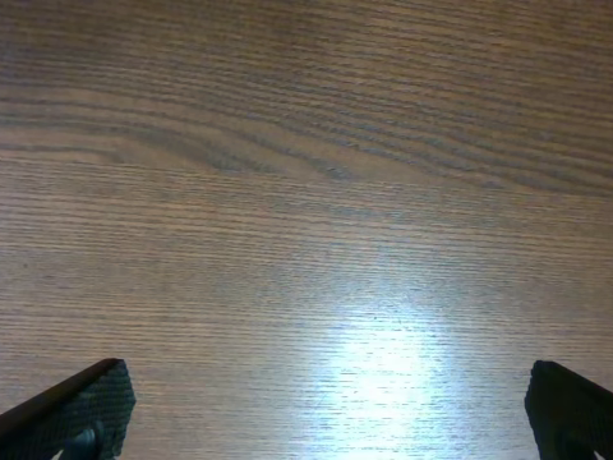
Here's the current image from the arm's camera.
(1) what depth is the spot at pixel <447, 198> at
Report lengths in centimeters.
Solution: 19.4
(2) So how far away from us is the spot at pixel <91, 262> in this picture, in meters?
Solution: 0.188
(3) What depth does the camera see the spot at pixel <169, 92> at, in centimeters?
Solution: 17.2
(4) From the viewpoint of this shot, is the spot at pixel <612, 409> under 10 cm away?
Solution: yes
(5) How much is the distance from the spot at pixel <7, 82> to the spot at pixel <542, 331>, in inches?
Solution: 10.8
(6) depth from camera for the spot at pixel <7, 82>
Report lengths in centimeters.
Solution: 16.6
